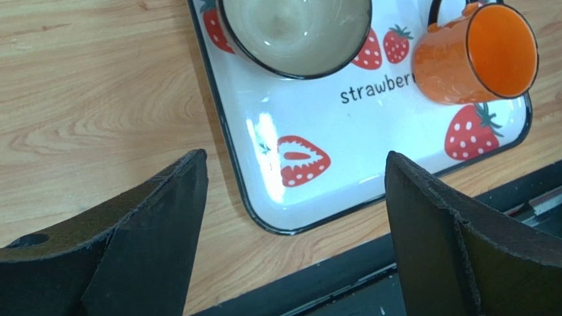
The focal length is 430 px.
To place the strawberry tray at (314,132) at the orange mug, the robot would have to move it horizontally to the right in the image.
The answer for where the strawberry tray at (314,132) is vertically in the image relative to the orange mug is down.
